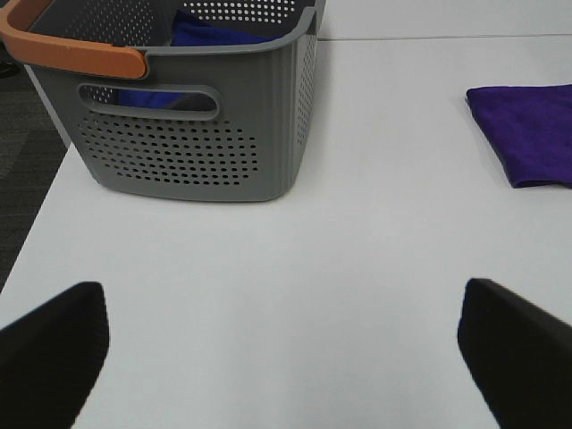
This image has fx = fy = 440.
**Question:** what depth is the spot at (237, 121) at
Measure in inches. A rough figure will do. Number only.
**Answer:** 15

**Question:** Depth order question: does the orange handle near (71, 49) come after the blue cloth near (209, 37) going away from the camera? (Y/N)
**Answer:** N

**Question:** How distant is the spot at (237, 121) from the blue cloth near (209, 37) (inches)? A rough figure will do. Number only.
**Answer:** 10

